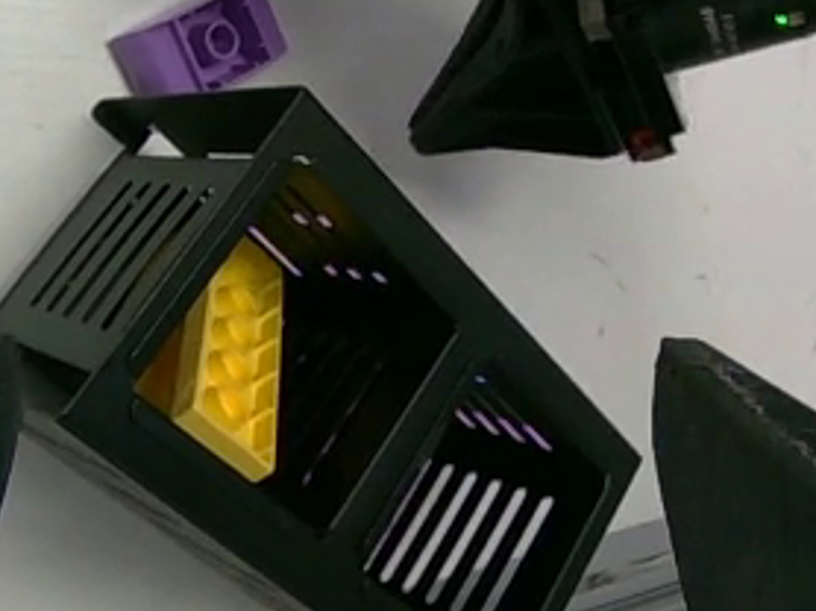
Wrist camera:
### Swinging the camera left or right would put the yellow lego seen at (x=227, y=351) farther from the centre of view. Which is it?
Right.

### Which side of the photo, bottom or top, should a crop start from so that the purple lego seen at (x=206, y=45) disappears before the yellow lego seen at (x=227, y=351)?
Top.

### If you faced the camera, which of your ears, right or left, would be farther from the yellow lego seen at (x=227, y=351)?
Left.

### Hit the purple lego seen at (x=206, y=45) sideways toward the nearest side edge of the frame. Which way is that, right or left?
Left.

